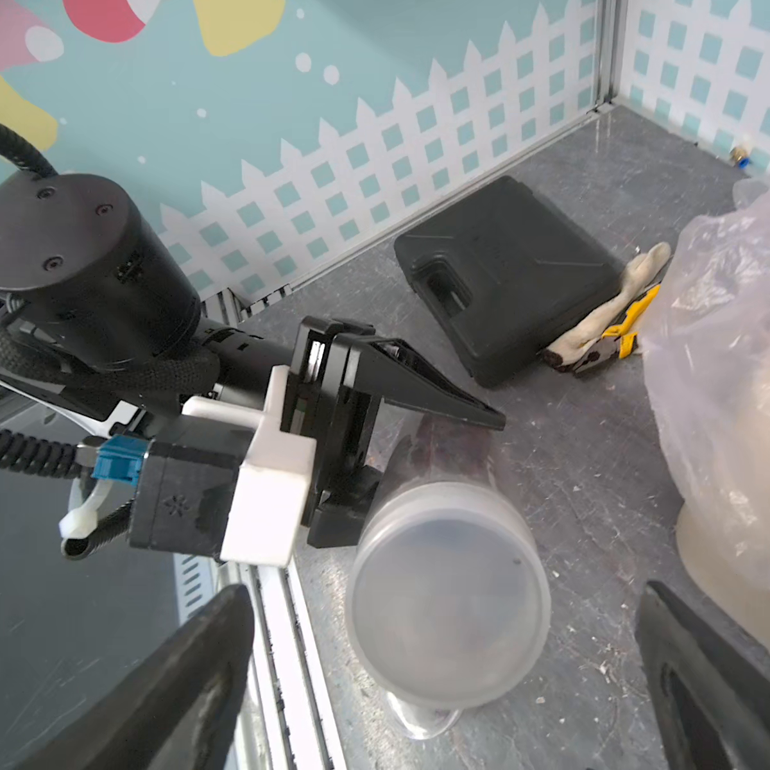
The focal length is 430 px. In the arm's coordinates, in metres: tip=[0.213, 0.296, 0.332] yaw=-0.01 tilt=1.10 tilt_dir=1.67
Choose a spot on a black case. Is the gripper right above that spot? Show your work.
Black case: at (509, 274)
Spot straight below the gripper: (470, 635)
Offset right in the image ≈ 0.017 m
Offset up in the image ≈ 0.359 m
Image right, in the arm's axes = (cos(yaw), sin(yaw)) = (cos(-0.01), sin(-0.01)) = (1.000, -0.010)
Image up, in the arm's axes = (-sin(yaw), cos(yaw)) = (0.010, 1.000)
Move = offset right × image right + offset up × image up = 0.017 × (1.000, -0.010) + 0.359 × (0.010, 1.000) = (0.021, 0.359) m
New position = tip + move = (0.213, 0.296) + (0.021, 0.359) = (0.234, 0.655) m
Length of the move = √(0.021² + 0.359²) = 0.360 m
Lined up (within 0.02 m)? 0.360 ≥ 0.02, so no
